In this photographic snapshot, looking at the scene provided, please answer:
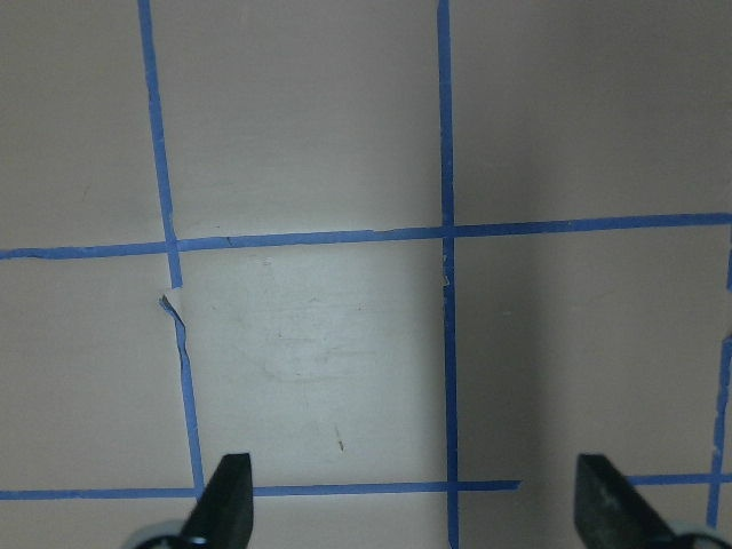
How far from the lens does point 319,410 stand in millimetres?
484

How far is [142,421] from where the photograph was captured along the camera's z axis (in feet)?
1.615

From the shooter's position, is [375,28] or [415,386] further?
[415,386]

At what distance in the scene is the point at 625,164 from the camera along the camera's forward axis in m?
0.434

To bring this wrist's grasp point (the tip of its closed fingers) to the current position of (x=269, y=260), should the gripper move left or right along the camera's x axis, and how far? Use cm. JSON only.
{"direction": "left", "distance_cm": 10.0}

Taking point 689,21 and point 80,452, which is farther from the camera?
point 80,452

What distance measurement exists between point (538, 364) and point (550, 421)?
0.056m

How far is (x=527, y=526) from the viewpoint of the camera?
0.499 meters

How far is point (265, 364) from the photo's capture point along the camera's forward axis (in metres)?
0.478

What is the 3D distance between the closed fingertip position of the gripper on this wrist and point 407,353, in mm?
312

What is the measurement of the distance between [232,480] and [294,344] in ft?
1.135

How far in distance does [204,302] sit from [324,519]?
0.236 meters

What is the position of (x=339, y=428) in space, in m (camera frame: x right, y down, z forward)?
(-0.029, 0.142, 0.487)

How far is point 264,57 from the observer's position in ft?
1.403

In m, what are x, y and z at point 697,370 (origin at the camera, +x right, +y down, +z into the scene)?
(0.288, 0.085, 0.465)

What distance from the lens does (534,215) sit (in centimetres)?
44.5

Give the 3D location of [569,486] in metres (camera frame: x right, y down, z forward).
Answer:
(0.183, 0.198, 0.490)

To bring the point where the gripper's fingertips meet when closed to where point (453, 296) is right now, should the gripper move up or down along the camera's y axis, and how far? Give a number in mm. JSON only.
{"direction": "up", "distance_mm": 38}

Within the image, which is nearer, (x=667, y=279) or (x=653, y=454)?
(x=667, y=279)

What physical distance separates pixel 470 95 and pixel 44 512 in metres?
0.558

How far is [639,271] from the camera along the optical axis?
0.451 metres

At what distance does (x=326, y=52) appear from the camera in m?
0.425

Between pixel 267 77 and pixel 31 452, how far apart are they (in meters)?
0.415

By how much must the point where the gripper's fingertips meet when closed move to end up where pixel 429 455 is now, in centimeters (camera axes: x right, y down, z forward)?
(4.2, 11.0, 32.8)

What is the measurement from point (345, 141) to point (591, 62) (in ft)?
0.675
